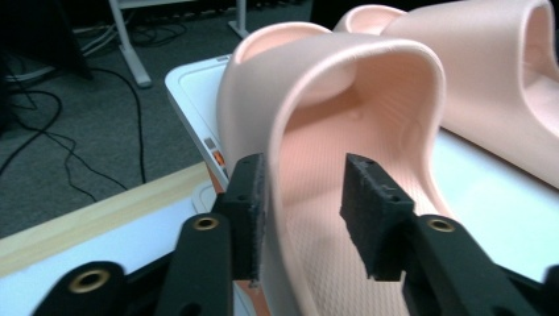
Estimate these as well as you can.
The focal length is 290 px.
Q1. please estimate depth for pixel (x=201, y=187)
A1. 13.7 inches

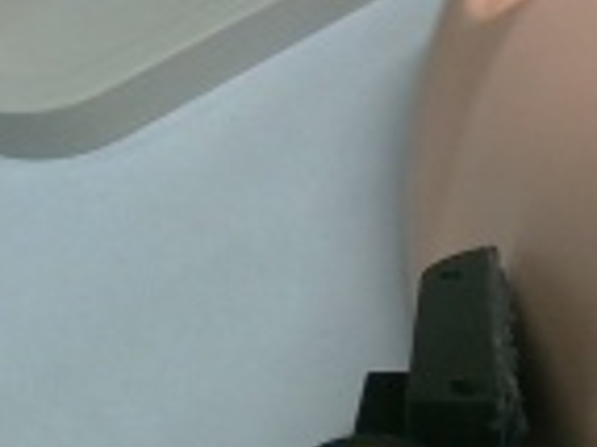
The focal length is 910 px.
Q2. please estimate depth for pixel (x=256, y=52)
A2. 7.7 inches

